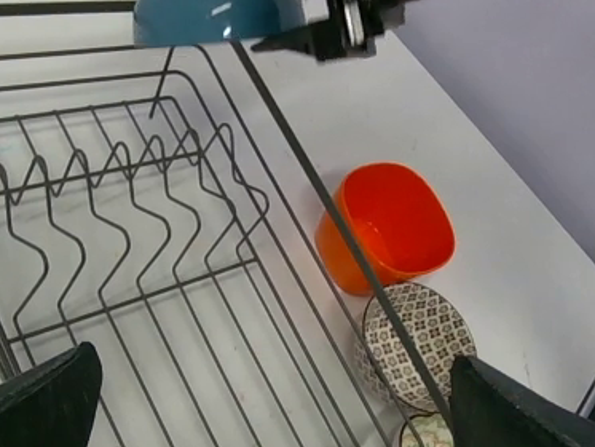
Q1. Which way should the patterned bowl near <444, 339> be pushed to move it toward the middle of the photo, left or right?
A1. left

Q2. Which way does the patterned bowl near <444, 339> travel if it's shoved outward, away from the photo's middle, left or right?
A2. right

